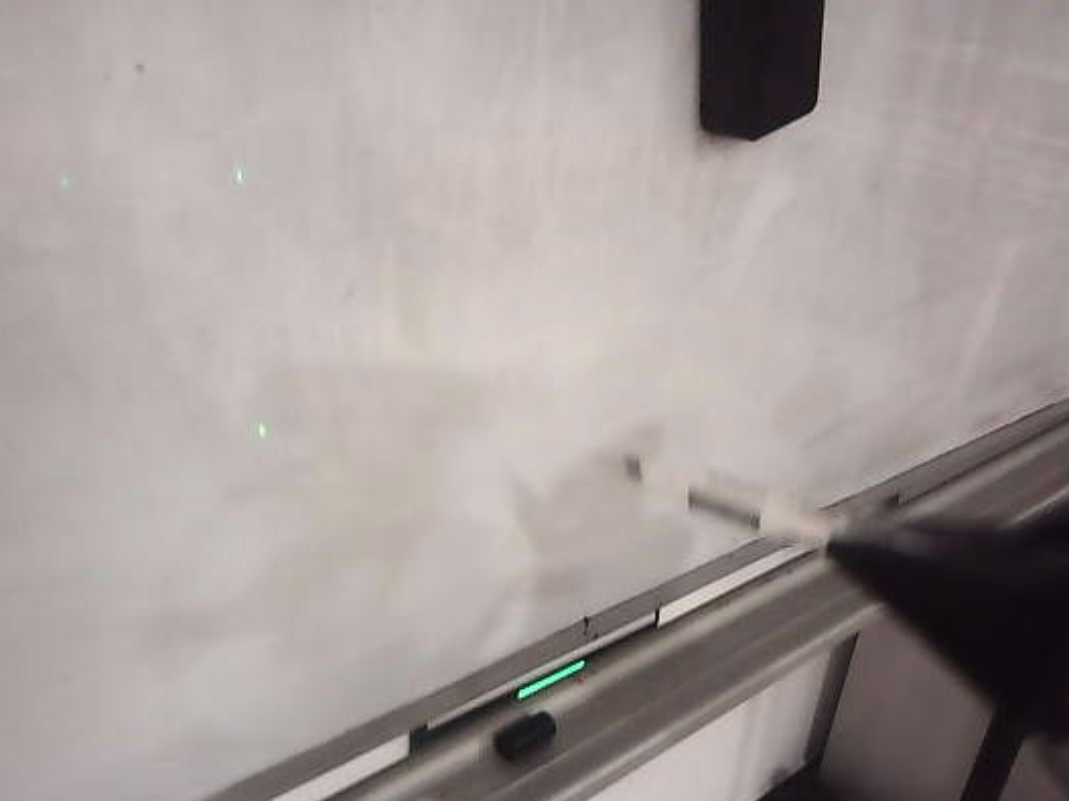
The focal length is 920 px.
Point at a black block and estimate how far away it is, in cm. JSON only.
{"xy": [761, 61], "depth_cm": 38.1}
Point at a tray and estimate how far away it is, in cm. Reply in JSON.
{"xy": [719, 653], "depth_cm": 57.0}
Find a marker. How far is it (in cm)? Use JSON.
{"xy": [739, 503], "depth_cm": 35.0}
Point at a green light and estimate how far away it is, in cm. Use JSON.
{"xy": [552, 680], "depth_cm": 52.4}
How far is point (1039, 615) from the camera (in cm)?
28.8
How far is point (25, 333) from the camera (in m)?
0.27
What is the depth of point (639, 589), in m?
0.56
